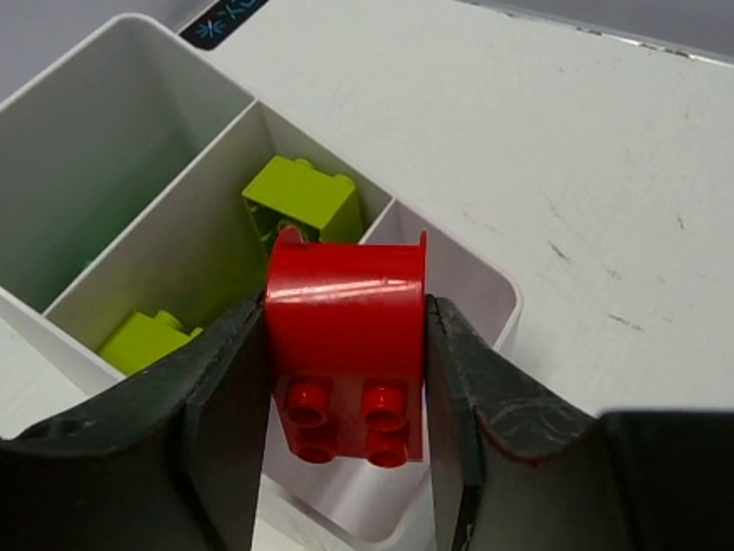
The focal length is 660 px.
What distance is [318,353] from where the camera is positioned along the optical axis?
132 mm

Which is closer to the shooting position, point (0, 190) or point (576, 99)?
point (0, 190)

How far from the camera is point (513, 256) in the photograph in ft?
0.998

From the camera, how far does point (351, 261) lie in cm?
13.3

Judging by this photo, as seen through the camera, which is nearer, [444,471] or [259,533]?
[444,471]

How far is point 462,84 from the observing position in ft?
1.234

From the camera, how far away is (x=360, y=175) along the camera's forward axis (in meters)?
0.210

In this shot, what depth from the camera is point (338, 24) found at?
0.421 metres

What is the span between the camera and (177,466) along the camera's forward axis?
76 millimetres

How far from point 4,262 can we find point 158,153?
0.068m

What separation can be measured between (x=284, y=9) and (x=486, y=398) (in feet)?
1.339

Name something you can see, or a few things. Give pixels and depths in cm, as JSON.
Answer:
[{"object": "red lego", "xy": [346, 323], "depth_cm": 13.0}, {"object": "white bin", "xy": [101, 37], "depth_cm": 20.5}]

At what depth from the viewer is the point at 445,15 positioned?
1.372 feet

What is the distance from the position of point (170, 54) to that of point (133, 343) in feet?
0.322

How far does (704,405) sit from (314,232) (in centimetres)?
16.8

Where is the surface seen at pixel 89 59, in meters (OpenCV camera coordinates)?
(-0.087, -0.068, 0.204)

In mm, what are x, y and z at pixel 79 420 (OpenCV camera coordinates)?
(-34, 17, 79)

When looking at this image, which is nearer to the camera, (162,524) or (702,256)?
(162,524)
